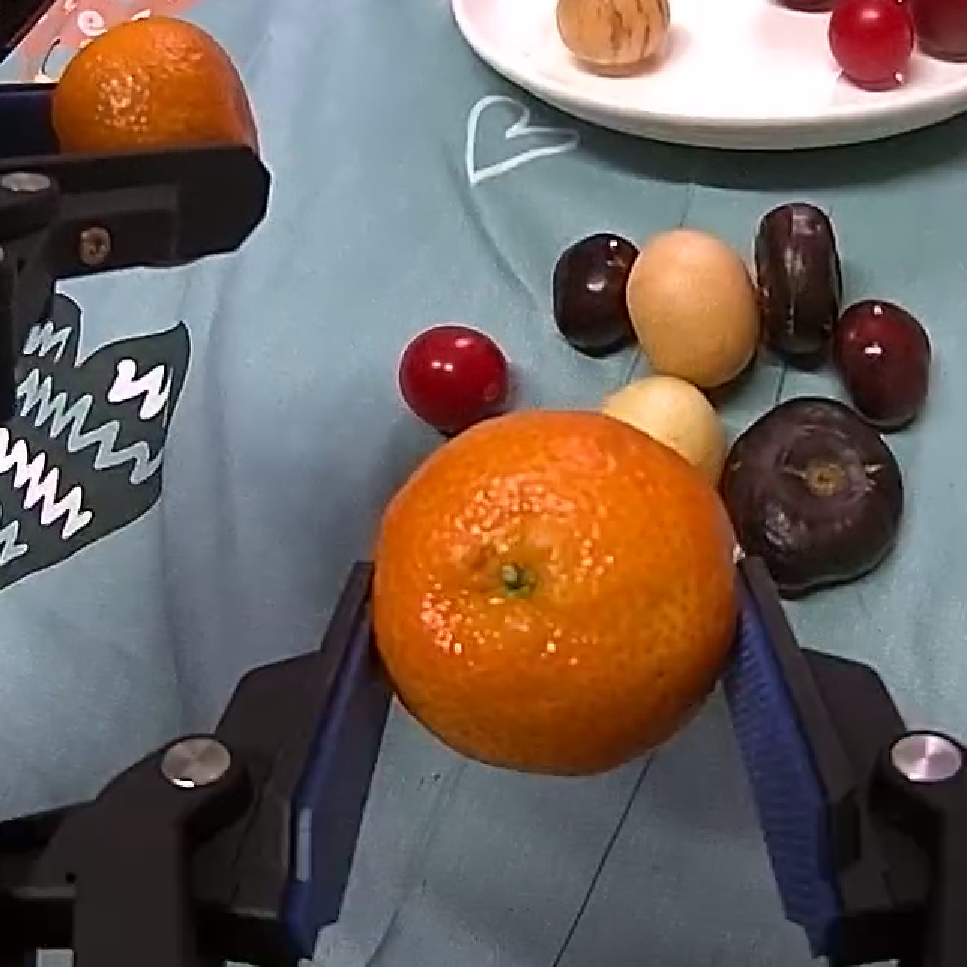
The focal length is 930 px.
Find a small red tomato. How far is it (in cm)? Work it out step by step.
Pixel: (455, 377)
Endpoints: (406, 401), (499, 350)
Size in pixels = √((499 − 406)² + (401 − 350)²) = 106 px
True size ≈ 3.0 cm
Depth = focal length × true size ÷ size in pixels = 930 × 3.0 ÷ 106 = 26.3 cm
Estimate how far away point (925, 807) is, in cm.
7.0
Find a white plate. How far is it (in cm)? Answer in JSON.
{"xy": [747, 72], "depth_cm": 32.4}
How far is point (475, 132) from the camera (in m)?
0.33
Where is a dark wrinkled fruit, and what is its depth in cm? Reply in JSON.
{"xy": [814, 479], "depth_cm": 21.4}
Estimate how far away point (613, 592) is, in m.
0.10
